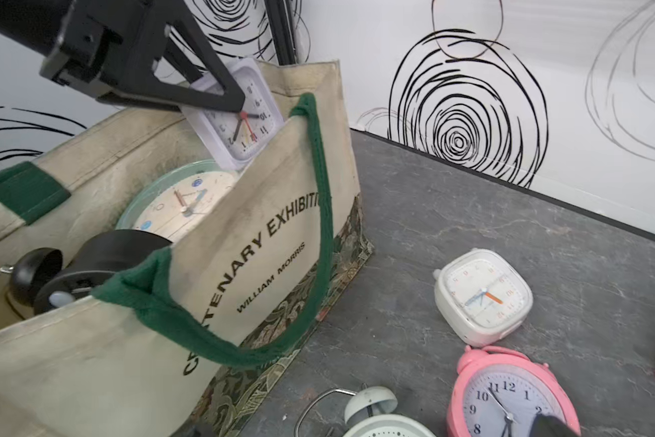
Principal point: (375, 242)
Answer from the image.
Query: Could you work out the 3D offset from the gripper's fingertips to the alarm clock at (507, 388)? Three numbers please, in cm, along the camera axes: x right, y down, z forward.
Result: [12.7, 7.8, 22.2]
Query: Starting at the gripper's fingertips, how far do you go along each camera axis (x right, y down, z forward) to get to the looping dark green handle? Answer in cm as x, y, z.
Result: [-11.2, -3.0, 6.7]
